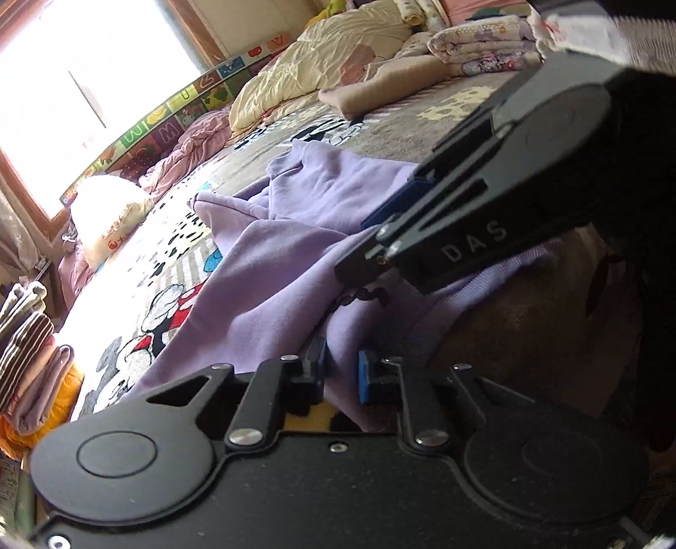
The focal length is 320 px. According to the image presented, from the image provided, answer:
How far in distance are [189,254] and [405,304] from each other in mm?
397

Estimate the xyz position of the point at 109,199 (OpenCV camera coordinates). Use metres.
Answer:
(-0.953, -0.300, 1.027)

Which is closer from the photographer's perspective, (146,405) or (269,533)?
(269,533)

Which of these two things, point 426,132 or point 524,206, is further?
point 426,132

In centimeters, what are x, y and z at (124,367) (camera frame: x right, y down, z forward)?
(-26.7, 11.9, 31.1)

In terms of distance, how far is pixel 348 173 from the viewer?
32.0 cm

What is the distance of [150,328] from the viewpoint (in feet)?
1.135

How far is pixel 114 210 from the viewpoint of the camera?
101.3cm

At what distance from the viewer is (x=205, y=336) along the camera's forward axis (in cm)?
22.6

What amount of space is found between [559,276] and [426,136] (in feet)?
0.845

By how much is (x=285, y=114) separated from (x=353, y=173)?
894mm

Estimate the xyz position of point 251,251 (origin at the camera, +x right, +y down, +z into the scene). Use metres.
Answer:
(-0.069, -0.016, 0.241)

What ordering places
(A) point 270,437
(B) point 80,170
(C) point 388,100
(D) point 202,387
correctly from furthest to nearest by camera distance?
(B) point 80,170
(C) point 388,100
(D) point 202,387
(A) point 270,437

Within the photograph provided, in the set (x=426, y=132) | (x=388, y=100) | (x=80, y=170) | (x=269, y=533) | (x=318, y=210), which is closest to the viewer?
(x=269, y=533)

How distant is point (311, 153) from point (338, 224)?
0.582ft

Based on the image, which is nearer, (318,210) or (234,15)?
(318,210)

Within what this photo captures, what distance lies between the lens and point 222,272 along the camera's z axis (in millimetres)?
236

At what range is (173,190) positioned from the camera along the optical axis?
1.160m

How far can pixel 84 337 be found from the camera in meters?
0.510

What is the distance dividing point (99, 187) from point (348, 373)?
145.6 cm

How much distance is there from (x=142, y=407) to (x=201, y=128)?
1618 mm

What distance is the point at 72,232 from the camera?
1.169m

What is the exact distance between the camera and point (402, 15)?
2.917 feet
